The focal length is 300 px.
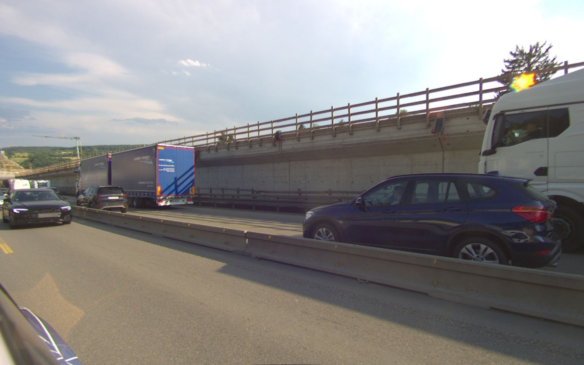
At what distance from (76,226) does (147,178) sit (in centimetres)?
741

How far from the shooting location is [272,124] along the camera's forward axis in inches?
810

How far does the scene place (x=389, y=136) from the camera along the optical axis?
1544 cm

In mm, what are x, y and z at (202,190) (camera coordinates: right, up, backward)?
(-7346, -773, -26095)

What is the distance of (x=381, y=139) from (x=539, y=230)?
40.2 ft

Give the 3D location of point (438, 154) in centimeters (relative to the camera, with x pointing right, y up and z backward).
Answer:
(743, 130, -1489)

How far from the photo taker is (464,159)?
1418 cm

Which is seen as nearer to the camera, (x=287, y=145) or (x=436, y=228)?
(x=436, y=228)

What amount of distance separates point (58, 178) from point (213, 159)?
66050 mm

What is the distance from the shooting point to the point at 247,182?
24.4 meters

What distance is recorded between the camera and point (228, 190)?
77.7 ft

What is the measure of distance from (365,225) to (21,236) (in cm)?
1047

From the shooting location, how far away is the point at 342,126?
1720cm

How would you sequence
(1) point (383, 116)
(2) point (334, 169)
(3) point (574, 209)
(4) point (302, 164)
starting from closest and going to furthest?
1. (3) point (574, 209)
2. (1) point (383, 116)
3. (2) point (334, 169)
4. (4) point (302, 164)

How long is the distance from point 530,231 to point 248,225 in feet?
29.1

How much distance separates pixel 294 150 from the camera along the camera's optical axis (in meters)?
19.6

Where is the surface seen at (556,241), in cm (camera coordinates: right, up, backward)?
(341, -74, -384)

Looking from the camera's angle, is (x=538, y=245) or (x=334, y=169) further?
(x=334, y=169)

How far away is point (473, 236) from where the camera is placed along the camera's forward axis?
14.4ft

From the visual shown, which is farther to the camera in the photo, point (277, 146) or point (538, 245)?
point (277, 146)

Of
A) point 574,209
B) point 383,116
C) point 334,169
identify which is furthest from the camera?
point 334,169

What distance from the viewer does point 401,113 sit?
48.9ft

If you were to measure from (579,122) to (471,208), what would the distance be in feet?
12.8
